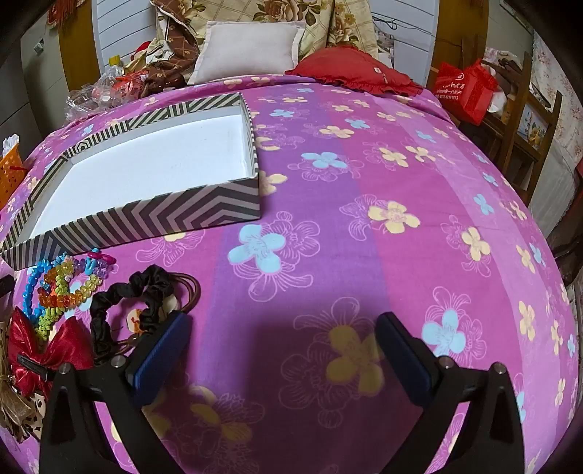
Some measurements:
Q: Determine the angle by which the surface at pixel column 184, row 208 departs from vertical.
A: 3 degrees
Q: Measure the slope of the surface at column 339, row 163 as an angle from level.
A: 0 degrees
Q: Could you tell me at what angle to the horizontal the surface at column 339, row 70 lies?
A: 35 degrees
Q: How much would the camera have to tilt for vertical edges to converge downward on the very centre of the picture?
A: 39 degrees
